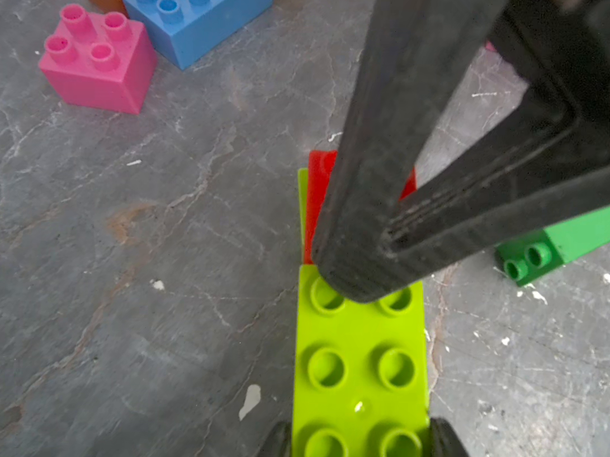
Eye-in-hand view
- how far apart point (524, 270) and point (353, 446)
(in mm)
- 106 millimetres
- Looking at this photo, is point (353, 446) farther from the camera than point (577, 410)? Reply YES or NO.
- NO
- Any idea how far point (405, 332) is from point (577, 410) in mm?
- 107 millimetres
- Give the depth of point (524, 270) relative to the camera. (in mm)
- 145 millimetres
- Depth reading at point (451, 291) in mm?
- 154 millimetres
